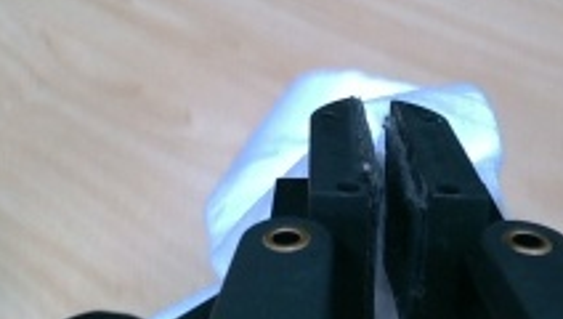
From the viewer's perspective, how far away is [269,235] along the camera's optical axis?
0.237 feet

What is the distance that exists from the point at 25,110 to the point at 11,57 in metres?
0.05

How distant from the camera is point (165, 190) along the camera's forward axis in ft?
0.98

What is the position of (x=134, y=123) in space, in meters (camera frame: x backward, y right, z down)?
(-0.332, -0.082, -0.021)

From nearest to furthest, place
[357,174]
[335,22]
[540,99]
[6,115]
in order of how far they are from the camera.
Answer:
[357,174]
[540,99]
[6,115]
[335,22]

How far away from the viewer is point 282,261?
0.07 meters

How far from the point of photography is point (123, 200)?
298 mm

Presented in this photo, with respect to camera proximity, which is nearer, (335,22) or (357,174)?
(357,174)

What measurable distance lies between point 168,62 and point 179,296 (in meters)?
0.16

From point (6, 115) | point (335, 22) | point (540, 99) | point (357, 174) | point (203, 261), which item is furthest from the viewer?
point (335, 22)

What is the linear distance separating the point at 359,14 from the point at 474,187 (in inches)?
12.41

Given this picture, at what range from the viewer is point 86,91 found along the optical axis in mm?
351

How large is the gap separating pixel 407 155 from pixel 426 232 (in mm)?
17

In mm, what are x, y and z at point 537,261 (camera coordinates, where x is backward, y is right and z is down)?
(-64, 29, 12)

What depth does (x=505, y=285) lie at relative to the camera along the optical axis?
0.203ft

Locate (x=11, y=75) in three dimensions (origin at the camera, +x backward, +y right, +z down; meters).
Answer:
(-0.366, -0.165, -0.052)

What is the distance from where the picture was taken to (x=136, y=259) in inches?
10.88

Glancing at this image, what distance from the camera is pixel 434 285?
7.8cm

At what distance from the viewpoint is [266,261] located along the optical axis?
67mm

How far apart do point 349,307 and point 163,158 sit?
24.5 cm

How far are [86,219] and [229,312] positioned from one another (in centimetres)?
25.1

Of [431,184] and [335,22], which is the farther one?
[335,22]
